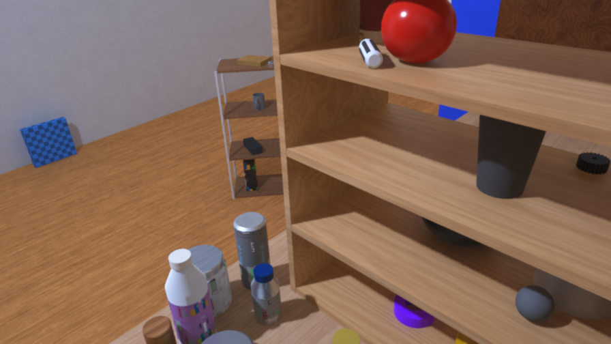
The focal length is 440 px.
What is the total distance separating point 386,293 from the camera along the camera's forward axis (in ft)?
2.38

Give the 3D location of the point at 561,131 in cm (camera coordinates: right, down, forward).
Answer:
(20.2, -3.2, 34.5)

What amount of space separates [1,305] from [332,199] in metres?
1.94

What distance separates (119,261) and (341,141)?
6.250 ft

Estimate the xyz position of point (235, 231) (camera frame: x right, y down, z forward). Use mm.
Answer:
(-113, 95, 707)

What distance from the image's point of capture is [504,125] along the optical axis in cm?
43.9

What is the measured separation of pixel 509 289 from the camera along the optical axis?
54.5 centimetres

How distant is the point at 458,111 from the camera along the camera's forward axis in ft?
7.17

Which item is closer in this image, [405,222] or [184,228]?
[405,222]

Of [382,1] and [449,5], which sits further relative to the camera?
[382,1]

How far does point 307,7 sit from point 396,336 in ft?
1.58

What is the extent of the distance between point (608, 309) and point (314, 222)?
386 mm

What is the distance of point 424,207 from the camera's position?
1.564 feet

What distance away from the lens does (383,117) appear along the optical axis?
2.303ft

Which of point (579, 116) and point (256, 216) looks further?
point (256, 216)

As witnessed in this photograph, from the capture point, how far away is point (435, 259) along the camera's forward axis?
599 millimetres

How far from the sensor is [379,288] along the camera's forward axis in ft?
2.42
